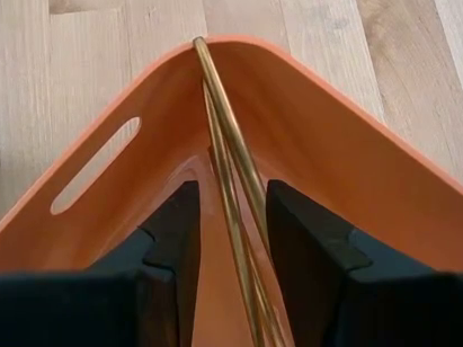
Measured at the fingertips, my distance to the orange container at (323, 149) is 6.1 centimeters.
